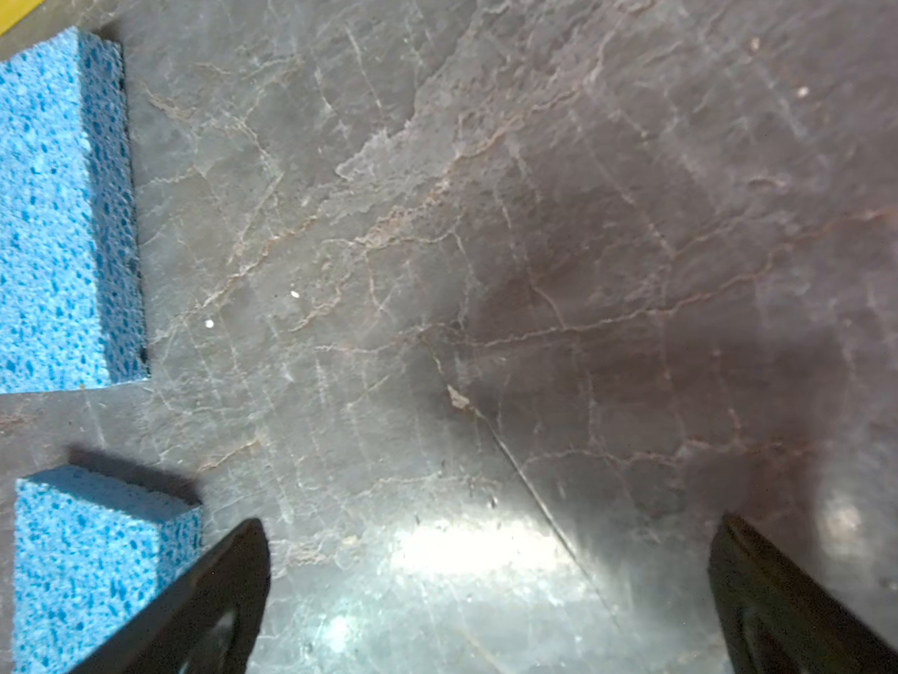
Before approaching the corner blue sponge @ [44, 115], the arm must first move 16 cm to the left and 7 cm up.
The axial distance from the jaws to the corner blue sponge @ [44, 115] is 11 cm.
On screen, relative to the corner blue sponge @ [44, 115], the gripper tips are lower.
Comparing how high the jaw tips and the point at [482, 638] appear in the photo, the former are higher.
